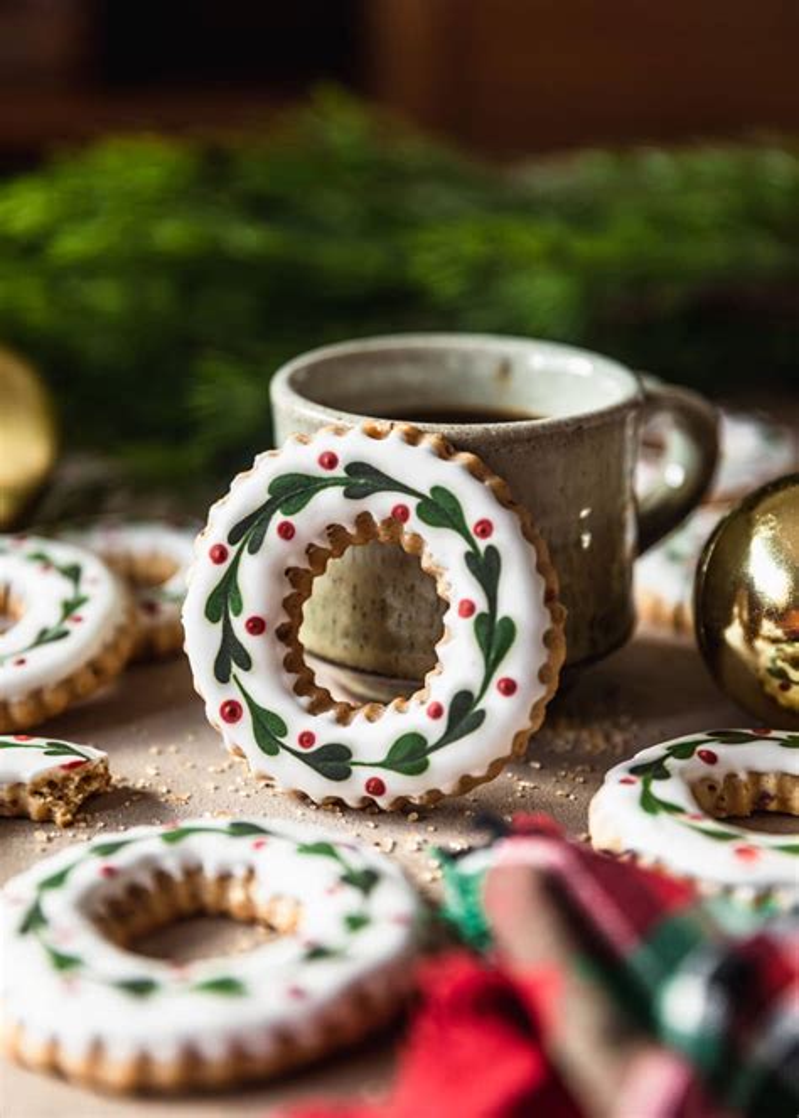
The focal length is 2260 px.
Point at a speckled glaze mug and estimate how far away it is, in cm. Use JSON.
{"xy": [525, 452], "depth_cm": 46.8}
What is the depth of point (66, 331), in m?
0.666
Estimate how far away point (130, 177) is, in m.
0.676
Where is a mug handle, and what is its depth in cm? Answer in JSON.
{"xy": [676, 459], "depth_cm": 53.1}
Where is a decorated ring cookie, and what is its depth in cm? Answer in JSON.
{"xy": [278, 582], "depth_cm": 46.5}
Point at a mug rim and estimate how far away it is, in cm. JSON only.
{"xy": [455, 341], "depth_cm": 53.6}
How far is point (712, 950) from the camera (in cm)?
36.8
